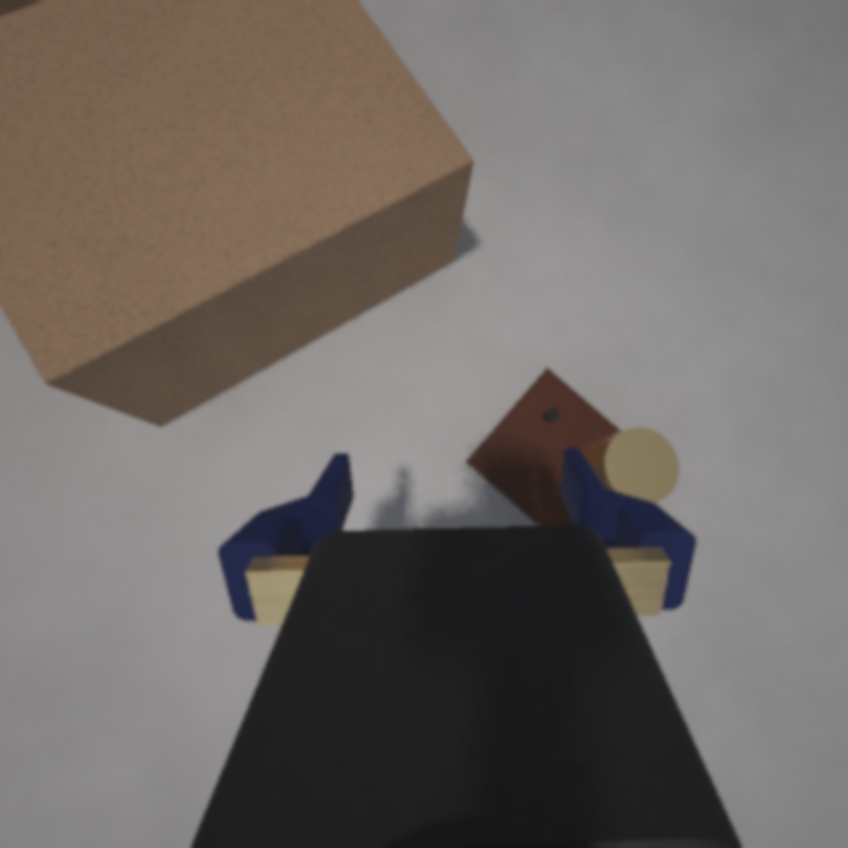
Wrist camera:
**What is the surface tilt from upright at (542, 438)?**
90 degrees

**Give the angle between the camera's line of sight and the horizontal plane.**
79 degrees

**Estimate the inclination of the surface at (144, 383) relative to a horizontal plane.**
90 degrees

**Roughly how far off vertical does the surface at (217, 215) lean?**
90 degrees

